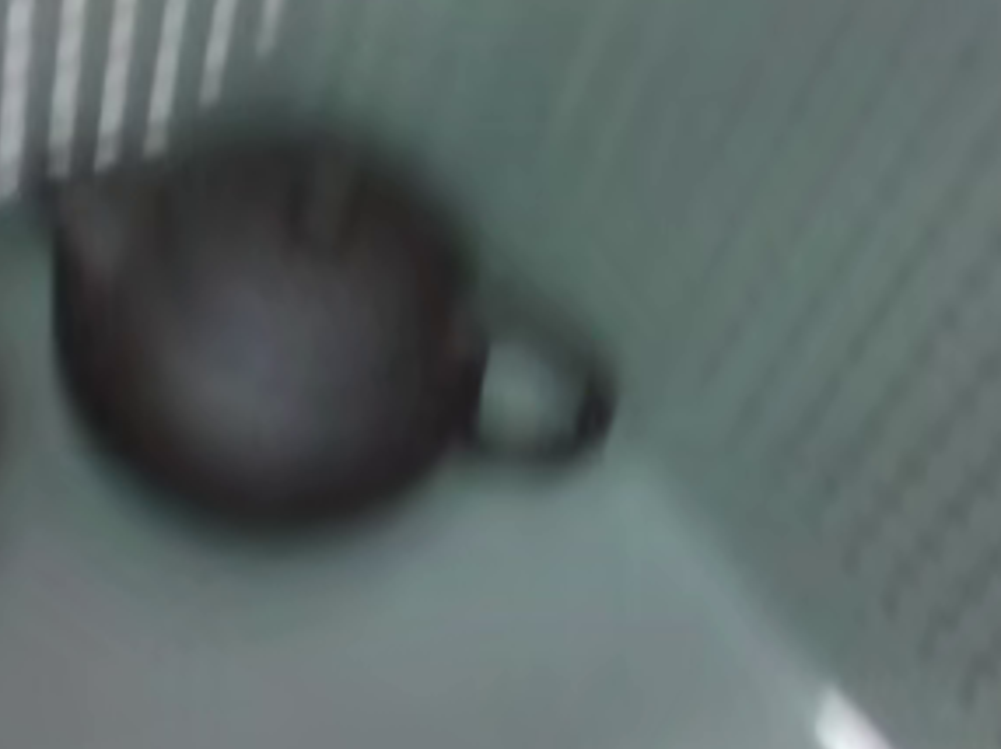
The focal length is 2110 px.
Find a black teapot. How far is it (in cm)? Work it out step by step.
Position in the image: (281, 337)
Endpoints: (67, 388), (472, 280)
Size in pixels = √((472 − 67)² + (388 − 280)²) = 419 px
Real size ≈ 7.5 cm
Distance from the camera = focal length × real size / size in pixels = 2110 × 7.5 / 419 = 37.8 cm
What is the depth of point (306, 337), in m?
0.366
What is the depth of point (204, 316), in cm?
36.4
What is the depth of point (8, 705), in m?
0.364
